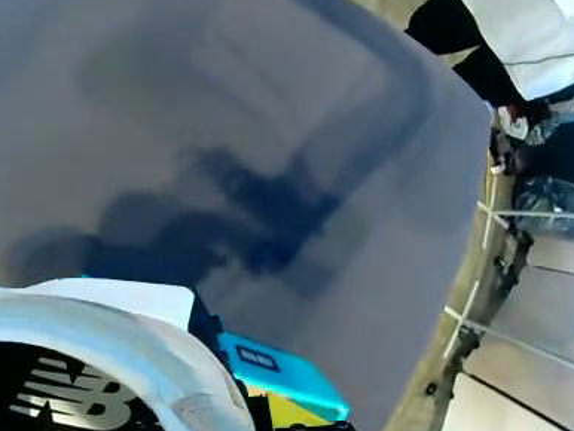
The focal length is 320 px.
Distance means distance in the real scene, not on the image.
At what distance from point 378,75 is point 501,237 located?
1.690m

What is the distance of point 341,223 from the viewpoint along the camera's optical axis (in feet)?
1.553

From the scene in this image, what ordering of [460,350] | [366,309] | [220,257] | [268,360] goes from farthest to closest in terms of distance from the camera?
[460,350]
[366,309]
[220,257]
[268,360]

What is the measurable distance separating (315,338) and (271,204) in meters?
0.213

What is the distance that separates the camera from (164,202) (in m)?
0.401

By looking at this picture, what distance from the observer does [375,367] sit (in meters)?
0.486

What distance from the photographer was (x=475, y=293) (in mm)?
1568

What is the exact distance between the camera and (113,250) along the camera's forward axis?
1.239 feet

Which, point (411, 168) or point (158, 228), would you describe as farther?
point (411, 168)

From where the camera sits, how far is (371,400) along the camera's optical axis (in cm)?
48.3

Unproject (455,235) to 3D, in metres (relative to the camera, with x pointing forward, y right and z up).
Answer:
(0.546, 0.327, -0.025)

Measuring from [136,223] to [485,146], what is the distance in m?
0.696

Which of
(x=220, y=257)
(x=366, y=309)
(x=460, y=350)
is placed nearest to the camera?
(x=220, y=257)

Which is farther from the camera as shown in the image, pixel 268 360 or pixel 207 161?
pixel 207 161

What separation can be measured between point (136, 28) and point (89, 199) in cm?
28.6

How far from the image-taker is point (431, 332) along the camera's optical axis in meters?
0.526

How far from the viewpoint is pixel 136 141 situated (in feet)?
1.292

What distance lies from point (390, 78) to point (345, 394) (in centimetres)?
56.4

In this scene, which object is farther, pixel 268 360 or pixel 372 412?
pixel 372 412

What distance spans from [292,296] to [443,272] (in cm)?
30.4

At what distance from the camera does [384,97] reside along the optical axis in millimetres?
510

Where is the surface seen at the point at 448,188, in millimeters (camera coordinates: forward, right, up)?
(544, 307, 64)

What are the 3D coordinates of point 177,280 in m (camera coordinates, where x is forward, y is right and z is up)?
(0.401, -0.148, -0.086)
